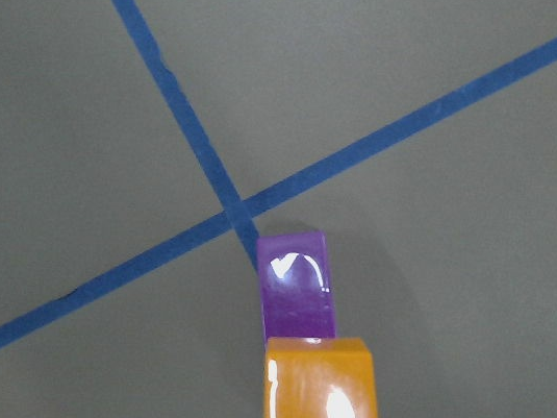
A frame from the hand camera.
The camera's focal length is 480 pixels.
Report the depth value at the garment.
Not in this picture
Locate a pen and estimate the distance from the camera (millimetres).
Not in frame
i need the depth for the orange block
~139 millimeters
